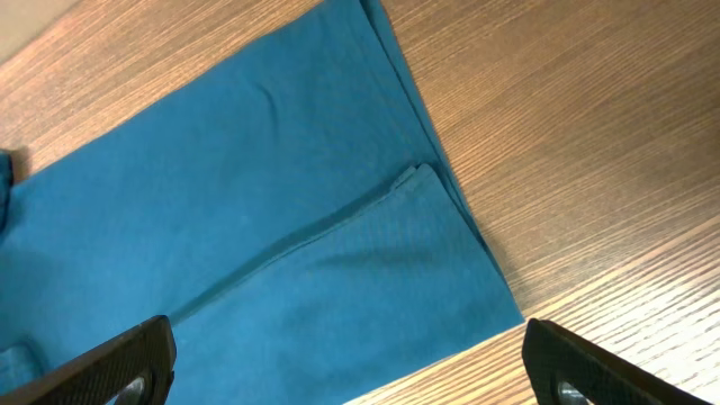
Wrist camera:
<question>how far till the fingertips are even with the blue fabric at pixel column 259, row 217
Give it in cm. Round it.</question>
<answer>Around 24 centimeters forward.</answer>
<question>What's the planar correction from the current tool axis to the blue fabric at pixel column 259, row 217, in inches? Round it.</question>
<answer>The gripper should go 4 inches left and 3 inches down.</answer>
